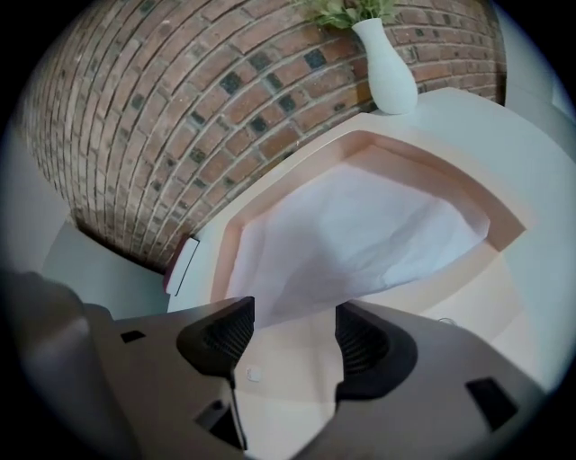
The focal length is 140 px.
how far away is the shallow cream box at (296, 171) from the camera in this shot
20.9 cm.

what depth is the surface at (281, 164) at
36.2 cm.

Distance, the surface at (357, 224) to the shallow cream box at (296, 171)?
12.8 cm.

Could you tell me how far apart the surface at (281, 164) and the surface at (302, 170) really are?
18.4 cm.

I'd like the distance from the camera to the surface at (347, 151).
19.0 cm.

